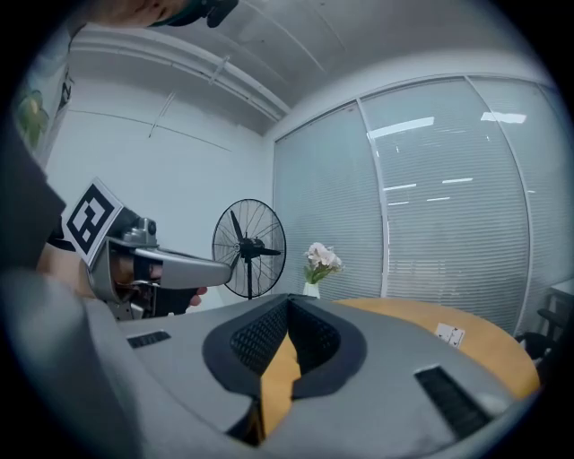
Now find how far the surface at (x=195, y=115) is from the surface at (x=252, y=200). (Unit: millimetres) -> 1446
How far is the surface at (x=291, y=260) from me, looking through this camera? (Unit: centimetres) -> 130.3
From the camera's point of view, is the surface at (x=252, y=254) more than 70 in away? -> No.
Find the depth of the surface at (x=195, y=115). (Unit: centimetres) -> 118.7
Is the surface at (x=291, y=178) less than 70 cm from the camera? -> No.
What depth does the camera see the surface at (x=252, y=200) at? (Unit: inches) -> 41.0
